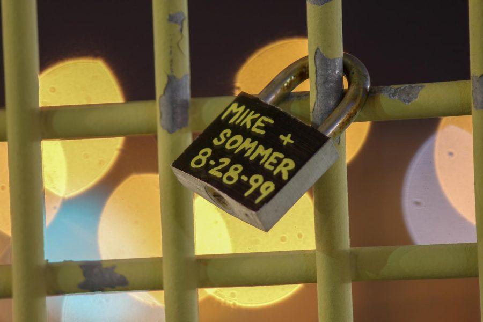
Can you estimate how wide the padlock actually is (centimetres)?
3.5 cm
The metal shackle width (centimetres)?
2.6 cm
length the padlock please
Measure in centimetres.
6.2 cm
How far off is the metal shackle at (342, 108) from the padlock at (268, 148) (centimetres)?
2.7 cm
